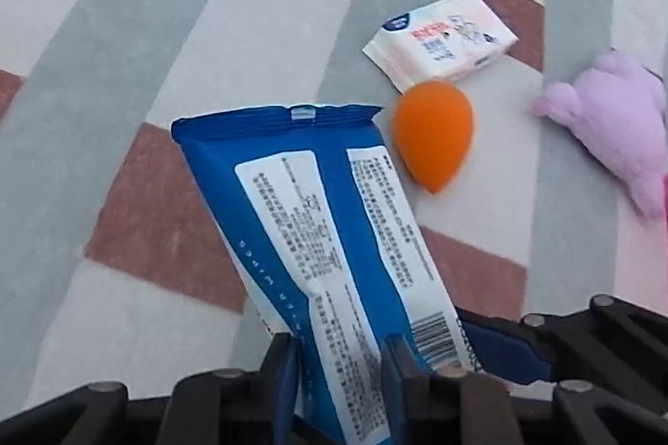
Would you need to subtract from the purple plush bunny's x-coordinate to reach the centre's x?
yes
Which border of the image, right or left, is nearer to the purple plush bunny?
right
